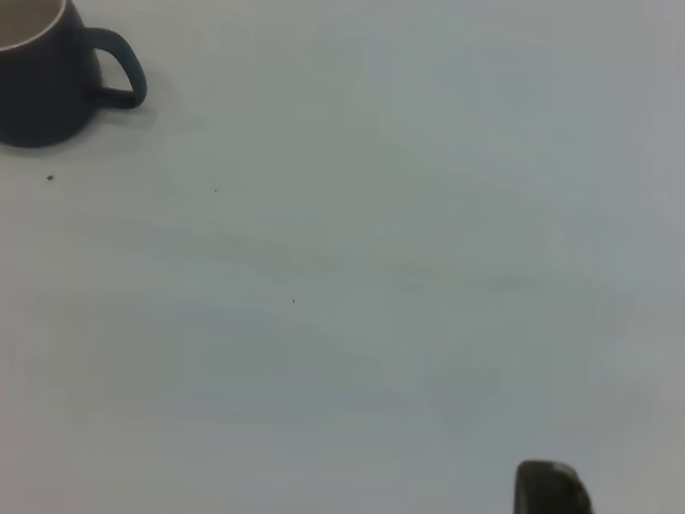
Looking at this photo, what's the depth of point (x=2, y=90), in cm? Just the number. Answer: 55.3
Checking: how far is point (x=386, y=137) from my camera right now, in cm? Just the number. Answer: 60.5
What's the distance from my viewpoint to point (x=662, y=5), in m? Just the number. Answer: 0.678
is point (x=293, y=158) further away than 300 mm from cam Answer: yes
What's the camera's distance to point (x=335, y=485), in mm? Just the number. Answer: 469
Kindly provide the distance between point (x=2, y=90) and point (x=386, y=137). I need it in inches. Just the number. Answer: 9.6
